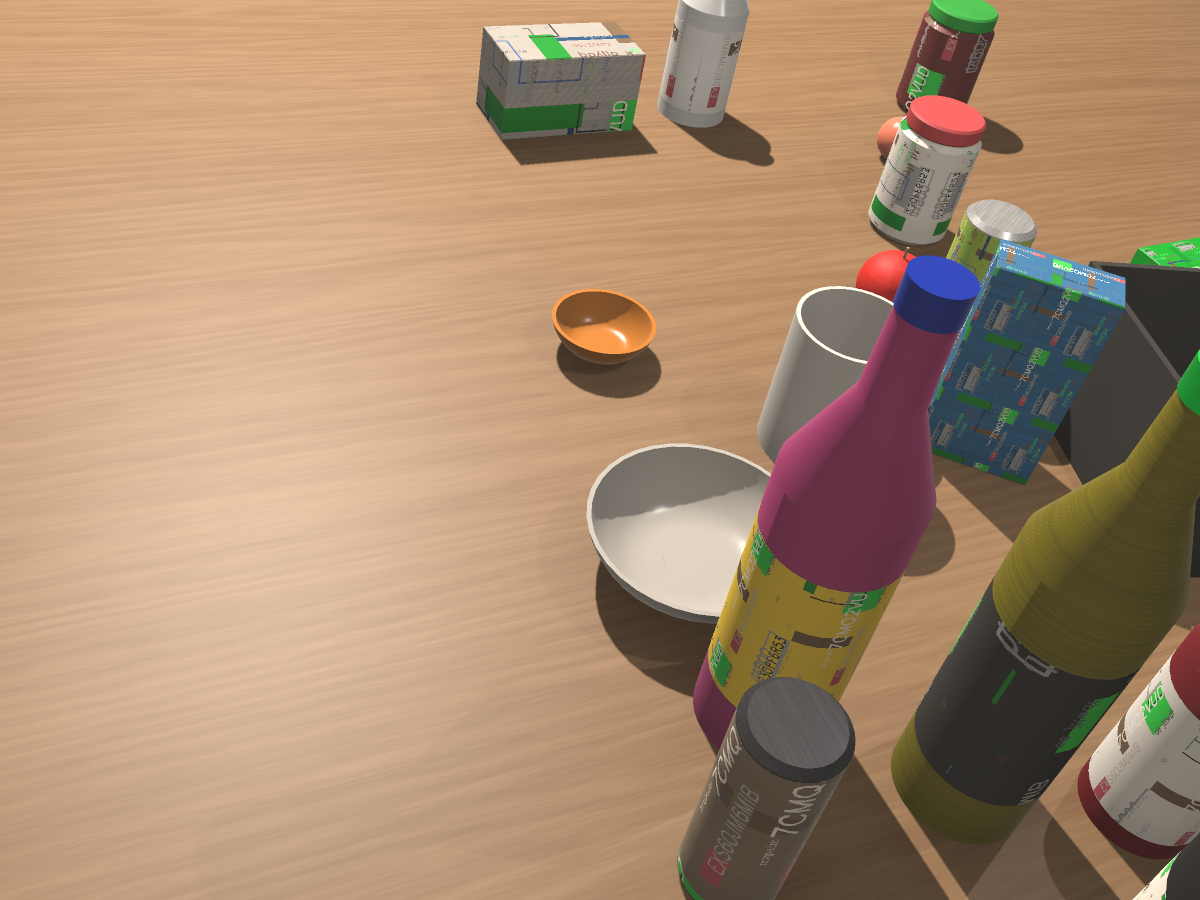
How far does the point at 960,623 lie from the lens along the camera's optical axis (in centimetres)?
75.0

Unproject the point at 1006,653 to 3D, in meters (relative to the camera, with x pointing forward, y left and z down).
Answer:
(0.551, -0.189, 0.095)

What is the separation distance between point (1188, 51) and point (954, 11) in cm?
54.2

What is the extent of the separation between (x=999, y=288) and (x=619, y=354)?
0.262m

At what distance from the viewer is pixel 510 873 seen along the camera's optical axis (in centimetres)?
58.2

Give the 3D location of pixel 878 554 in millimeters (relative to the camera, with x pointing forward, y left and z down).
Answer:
(531, -125, 47)

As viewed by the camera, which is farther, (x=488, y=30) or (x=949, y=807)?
(x=488, y=30)

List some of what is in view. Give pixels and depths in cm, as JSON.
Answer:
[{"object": "box", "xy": [1021, 359], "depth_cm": 79.6}, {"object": "can", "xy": [765, 790], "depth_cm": 50.4}]

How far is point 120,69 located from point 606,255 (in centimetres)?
49.1

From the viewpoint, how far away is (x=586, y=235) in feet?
3.301

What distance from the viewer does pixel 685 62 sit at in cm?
113.9

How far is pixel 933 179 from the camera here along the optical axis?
1.027 metres

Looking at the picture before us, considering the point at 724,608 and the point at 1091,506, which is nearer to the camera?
the point at 1091,506

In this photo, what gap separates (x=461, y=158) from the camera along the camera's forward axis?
1.065m

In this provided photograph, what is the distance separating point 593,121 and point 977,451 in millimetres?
501

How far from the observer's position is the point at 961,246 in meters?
0.875

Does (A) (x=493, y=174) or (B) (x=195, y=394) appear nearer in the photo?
(B) (x=195, y=394)

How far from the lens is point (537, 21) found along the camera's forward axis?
1.301 meters
